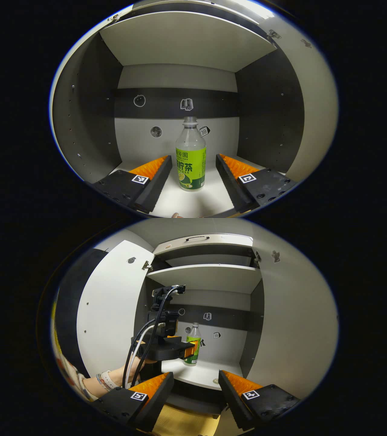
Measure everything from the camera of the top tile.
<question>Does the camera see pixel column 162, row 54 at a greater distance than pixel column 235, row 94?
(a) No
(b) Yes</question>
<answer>a</answer>
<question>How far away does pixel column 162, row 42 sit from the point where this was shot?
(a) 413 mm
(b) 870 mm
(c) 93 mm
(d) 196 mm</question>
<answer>d</answer>
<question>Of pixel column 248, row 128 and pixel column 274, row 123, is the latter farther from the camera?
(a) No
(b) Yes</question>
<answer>a</answer>
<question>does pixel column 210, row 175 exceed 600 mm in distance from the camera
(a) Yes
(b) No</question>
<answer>b</answer>
